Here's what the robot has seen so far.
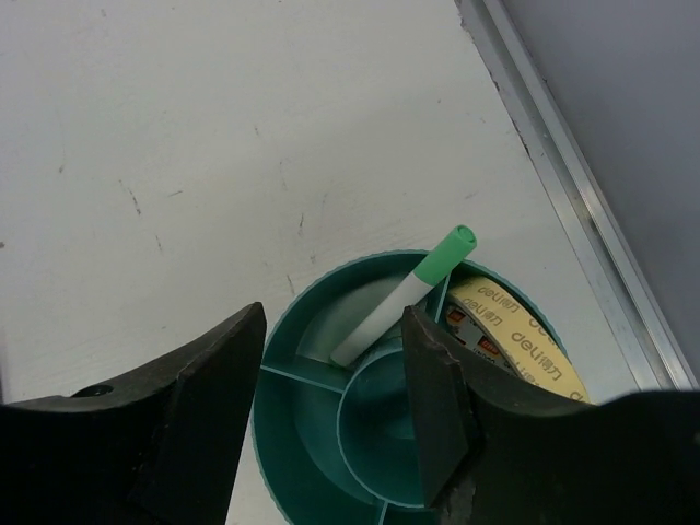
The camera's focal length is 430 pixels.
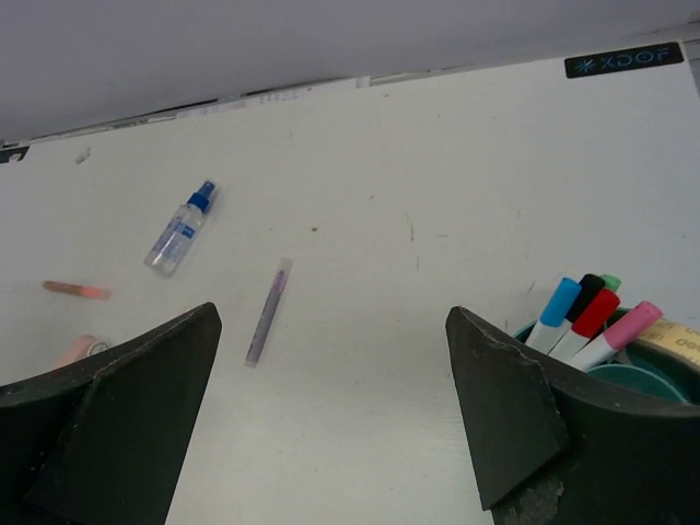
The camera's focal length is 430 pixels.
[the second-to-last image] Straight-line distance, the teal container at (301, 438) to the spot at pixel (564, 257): 20.8 cm.
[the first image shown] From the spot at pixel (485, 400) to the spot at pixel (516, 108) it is 29.3 cm.
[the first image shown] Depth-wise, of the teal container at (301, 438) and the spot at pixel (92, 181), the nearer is the teal container at (301, 438).
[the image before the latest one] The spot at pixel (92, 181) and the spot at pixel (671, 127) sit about 39.1 cm from each other.
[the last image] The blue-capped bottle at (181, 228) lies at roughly 52.2 cm from the camera.
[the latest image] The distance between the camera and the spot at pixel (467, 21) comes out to 51.4 cm.
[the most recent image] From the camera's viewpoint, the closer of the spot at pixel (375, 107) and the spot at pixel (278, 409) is the spot at pixel (278, 409).
